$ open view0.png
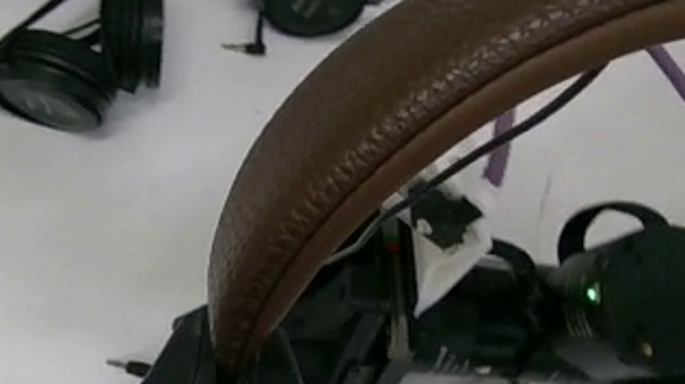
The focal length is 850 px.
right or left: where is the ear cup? Left.
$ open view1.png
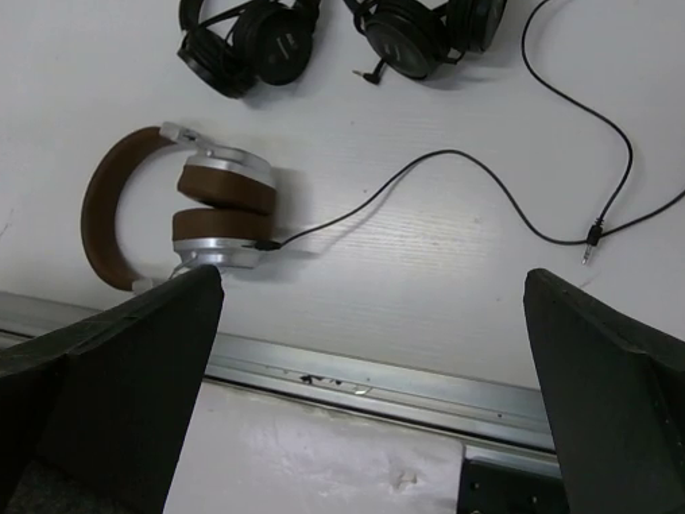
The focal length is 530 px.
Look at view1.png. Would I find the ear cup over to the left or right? Left.
